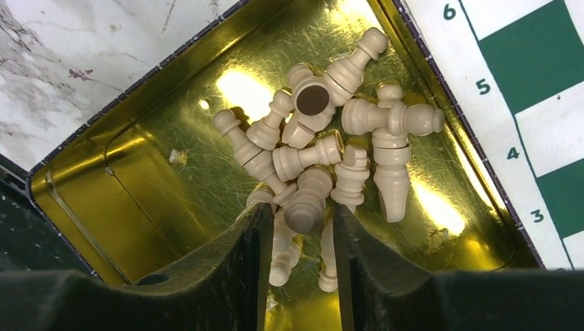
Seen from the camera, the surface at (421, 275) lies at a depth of 73 mm.
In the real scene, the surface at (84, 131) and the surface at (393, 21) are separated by 138 mm, point to point.
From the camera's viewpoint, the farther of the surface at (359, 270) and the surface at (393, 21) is the surface at (393, 21).
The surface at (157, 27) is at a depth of 181 mm.
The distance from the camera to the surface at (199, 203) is 204 mm.
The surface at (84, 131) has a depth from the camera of 146 mm.
